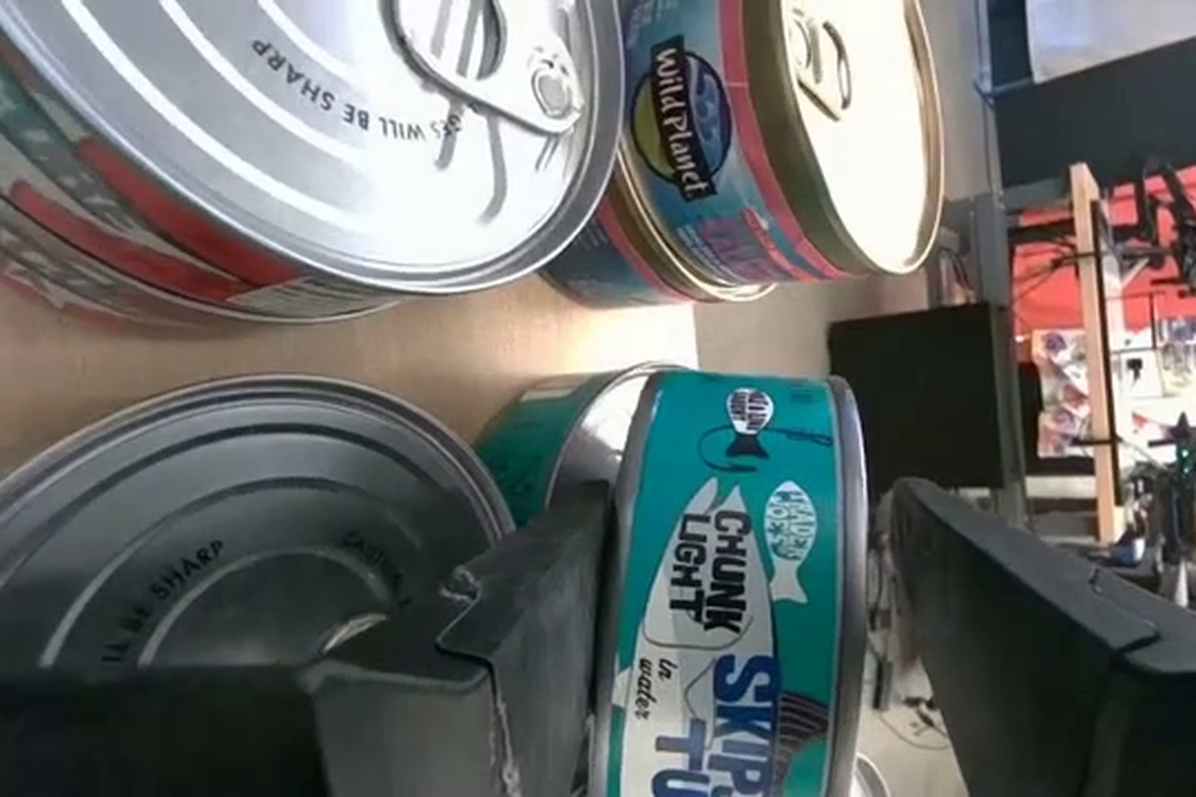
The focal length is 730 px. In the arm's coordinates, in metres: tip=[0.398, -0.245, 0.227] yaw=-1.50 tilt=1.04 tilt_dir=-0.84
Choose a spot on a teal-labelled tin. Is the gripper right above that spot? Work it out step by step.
Teal-labelled tin: pixel (727, 643)
Spot straight below the gripper: (539, 519)
Error right in the picture ≈ -0.017 m (measured parallel to the ground, though from here the point appears right of the landing spot)
Error up in the picture ≈ -0.017 m
Picture right, in the arm's axes = (cos(yaw), sin(yaw)) = (cos(-1.50), sin(-1.50)) = (0.071, -0.997)
Picture up, in the arm's axes = (-sin(yaw), cos(yaw)) = (0.997, 0.071)
Move = error right × picture right + error up × picture up = -0.017 × (0.071, -0.997) + (-0.017) × (0.997, 0.071) = (-0.018, 0.016) m
New position = tip + move = (0.398, -0.245) + (-0.018, 0.016) = (0.380, -0.229) m
Distance to move = √((-0.018)² + 0.016²) = 0.024 m
Lined up (within 0.02 m)? 0.024 ≥ 0.02, so no
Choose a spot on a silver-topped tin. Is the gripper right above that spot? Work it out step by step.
Silver-topped tin: pixel (218, 552)
Spot straight below the gripper: (539, 519)
Error right in the picture ≈ -0.056 m
Error up in the picture ≈ -0.006 m
Picture right, in the arm's axes = (cos(yaw), sin(yaw)) = (cos(-1.50), sin(-1.50)) = (0.071, -0.997)
Picture up, in the arm's axes = (-sin(yaw), cos(yaw)) = (0.997, 0.071)
Move = error right × picture right + error up × picture up = -0.056 × (0.071, -0.997) + (-0.006) × (0.997, 0.071) = (-0.010, 0.055) m
New position = tip + move = (0.398, -0.245) + (-0.010, 0.055) = (0.388, -0.190) m
Distance to move = √((-0.010)² + 0.055²) = 0.056 m
Lined up (within 0.02 m)? 0.056 ≥ 0.02, so no
